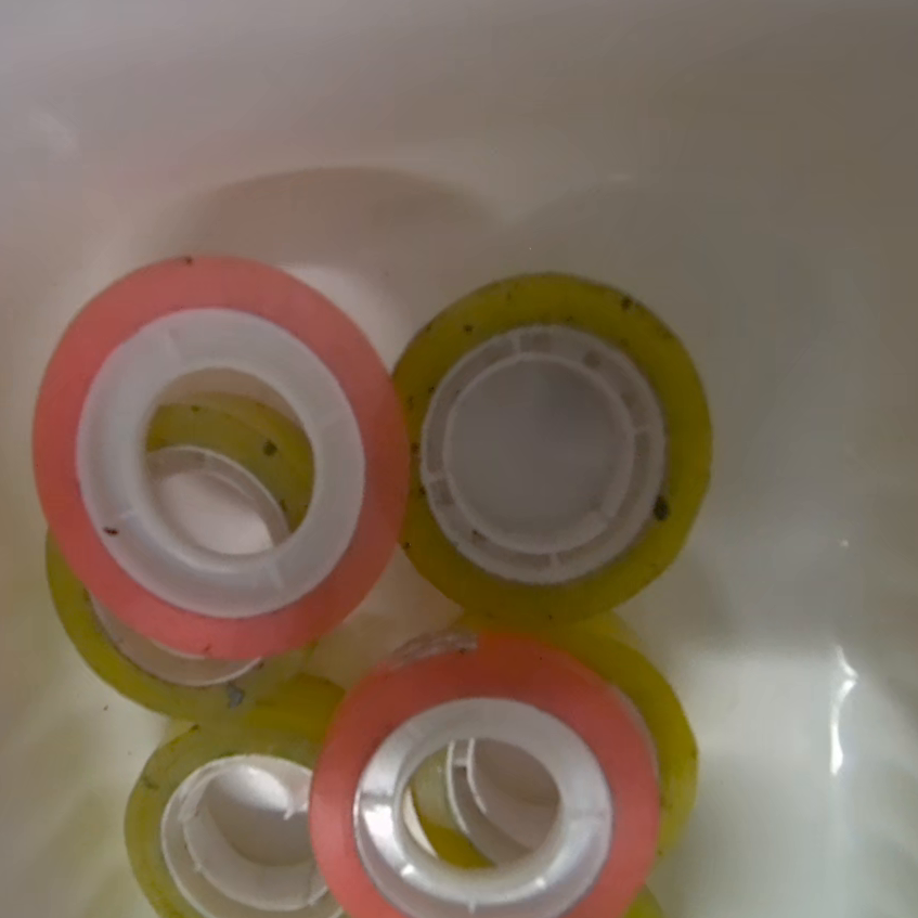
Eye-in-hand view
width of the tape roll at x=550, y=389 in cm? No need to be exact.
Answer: ~4 centimeters.
